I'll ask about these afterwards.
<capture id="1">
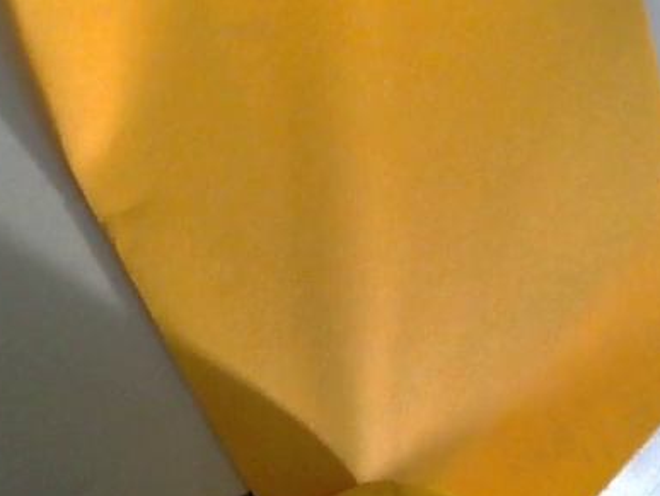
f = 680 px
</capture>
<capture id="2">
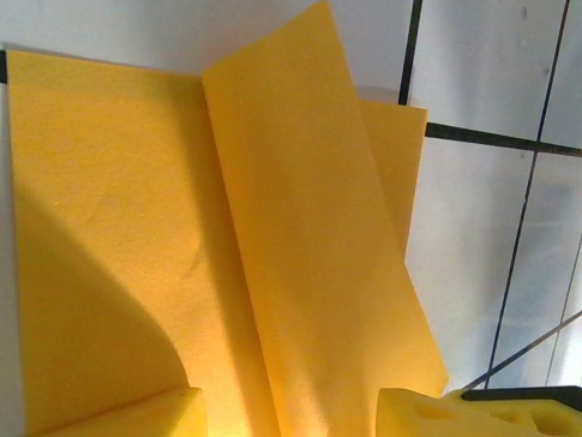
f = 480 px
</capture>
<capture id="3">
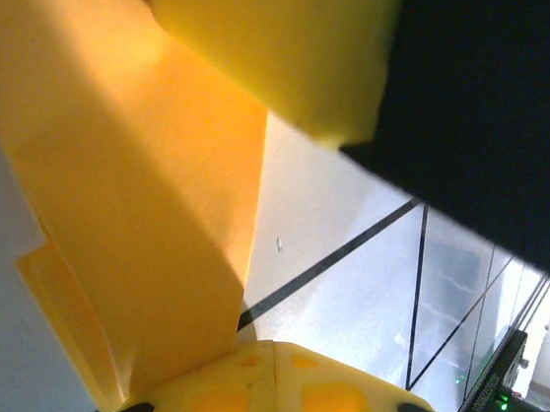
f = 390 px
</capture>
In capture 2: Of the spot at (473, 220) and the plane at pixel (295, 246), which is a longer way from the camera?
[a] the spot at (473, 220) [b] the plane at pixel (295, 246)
[a] the spot at (473, 220)
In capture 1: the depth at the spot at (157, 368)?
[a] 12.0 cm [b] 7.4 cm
[b] 7.4 cm
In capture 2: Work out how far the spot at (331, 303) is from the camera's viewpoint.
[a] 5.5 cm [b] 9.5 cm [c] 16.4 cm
[b] 9.5 cm
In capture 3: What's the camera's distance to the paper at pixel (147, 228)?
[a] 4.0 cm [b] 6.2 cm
[b] 6.2 cm
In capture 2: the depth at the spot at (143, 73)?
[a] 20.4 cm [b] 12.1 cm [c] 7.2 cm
[c] 7.2 cm
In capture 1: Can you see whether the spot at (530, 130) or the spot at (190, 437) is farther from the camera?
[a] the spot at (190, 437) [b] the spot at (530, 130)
[b] the spot at (530, 130)
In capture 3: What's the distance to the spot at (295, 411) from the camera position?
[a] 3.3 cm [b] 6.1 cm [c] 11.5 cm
[b] 6.1 cm
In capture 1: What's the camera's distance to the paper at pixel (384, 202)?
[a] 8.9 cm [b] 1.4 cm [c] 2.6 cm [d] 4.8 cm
[a] 8.9 cm
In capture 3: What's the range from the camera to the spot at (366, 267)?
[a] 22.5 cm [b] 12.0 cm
[b] 12.0 cm
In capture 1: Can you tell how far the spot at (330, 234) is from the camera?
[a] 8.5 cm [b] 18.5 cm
[a] 8.5 cm
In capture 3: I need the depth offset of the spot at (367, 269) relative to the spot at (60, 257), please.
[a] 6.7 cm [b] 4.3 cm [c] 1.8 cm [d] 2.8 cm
[a] 6.7 cm
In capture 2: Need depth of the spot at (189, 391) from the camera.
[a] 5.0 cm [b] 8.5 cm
[b] 8.5 cm
